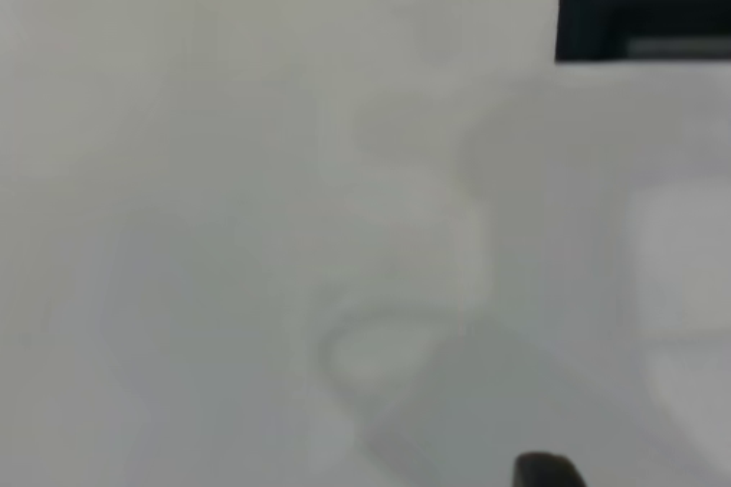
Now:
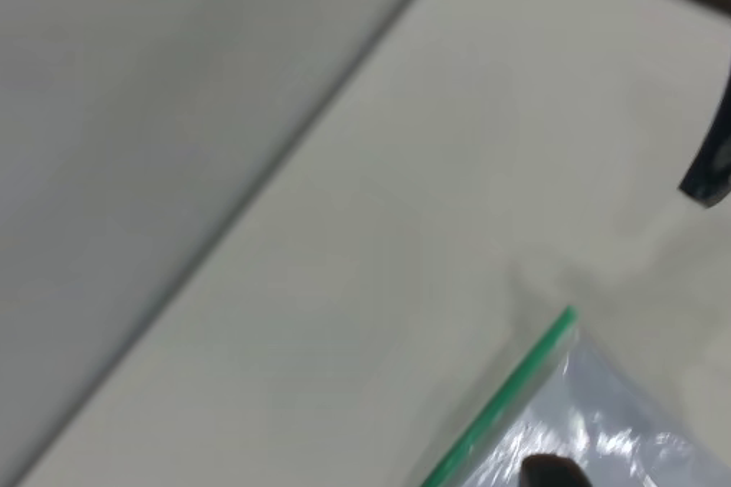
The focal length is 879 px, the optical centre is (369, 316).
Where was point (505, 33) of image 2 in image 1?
out of view
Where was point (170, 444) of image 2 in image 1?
out of view
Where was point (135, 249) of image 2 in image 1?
out of view
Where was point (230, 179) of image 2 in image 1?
out of view
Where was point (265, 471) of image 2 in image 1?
out of view
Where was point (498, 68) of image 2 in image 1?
out of view
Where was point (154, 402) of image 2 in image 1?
out of view
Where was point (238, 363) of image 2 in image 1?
out of view
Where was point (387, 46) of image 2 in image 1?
out of view
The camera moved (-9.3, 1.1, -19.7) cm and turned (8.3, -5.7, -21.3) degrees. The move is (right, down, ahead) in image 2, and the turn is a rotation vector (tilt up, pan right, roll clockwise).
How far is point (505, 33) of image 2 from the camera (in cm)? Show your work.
Same point in image 1: out of view, so can't triangulate
Depth by eye ≈ 67.5 cm
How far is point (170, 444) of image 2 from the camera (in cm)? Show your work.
Same point in image 1: out of view, so can't triangulate
Depth by eye ≈ 52.5 cm
